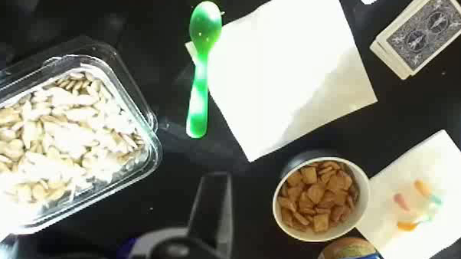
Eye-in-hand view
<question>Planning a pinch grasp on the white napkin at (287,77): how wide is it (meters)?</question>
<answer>Somewhere near 0.167 m.</answer>
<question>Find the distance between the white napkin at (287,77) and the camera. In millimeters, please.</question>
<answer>Maybe 623 mm.</answer>
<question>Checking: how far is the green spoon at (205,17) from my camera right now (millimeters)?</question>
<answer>569 mm, roughly.</answer>
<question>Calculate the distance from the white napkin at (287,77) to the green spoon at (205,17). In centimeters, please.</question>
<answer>approx 11.4 cm</answer>
